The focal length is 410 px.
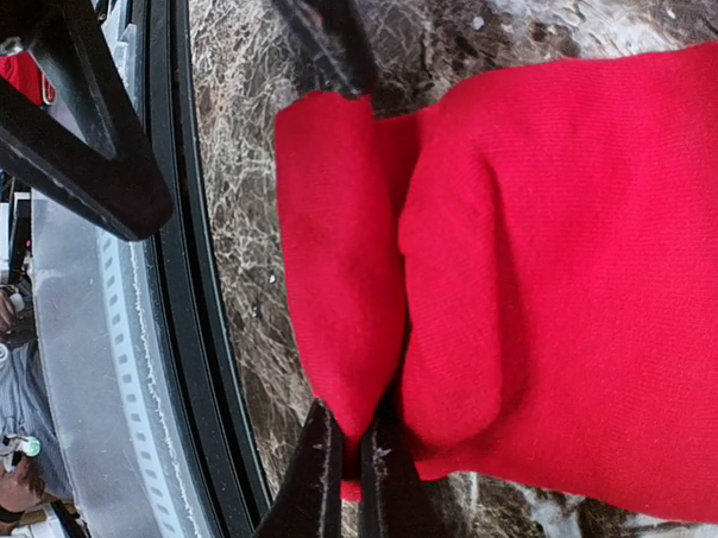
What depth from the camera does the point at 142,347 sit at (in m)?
0.170

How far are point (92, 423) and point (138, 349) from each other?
158 mm

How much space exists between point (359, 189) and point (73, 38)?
0.227 feet

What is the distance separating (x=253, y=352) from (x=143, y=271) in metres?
0.088

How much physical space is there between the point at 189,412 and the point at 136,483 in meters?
0.111

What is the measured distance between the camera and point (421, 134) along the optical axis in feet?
0.252

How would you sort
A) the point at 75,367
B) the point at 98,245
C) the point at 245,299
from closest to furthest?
1. the point at 245,299
2. the point at 98,245
3. the point at 75,367

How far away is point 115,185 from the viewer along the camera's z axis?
0.061m

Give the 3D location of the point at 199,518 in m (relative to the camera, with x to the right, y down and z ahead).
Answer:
(-0.074, 0.116, 0.155)

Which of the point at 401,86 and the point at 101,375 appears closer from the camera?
the point at 401,86

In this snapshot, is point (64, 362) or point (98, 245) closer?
point (98, 245)

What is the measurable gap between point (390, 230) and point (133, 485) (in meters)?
0.246

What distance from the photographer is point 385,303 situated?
7.4cm

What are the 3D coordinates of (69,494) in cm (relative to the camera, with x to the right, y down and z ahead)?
(-60.3, 47.2, 61.0)

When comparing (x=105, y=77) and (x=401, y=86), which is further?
(x=401, y=86)

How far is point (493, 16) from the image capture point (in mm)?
70

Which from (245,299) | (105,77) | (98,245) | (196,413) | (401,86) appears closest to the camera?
(105,77)

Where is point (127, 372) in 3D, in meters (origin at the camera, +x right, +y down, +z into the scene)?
(-0.124, 0.055, 0.190)

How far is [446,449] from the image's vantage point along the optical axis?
0.230 ft

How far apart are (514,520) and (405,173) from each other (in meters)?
0.076

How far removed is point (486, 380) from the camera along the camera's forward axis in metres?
0.063

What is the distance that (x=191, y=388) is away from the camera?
0.486ft

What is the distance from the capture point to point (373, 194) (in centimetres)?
7.4
